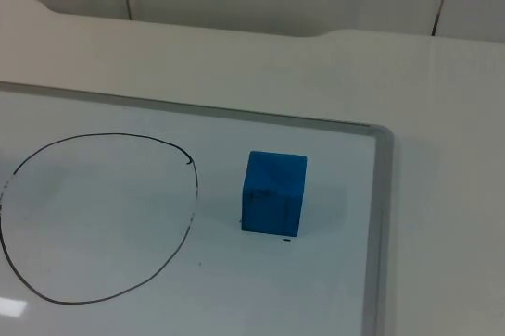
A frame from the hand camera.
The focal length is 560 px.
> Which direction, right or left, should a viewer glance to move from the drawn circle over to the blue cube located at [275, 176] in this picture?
right
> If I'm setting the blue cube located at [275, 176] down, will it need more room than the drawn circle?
no
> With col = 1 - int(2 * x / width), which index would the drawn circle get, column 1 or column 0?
column 1
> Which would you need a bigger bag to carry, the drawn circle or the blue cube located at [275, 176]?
the drawn circle
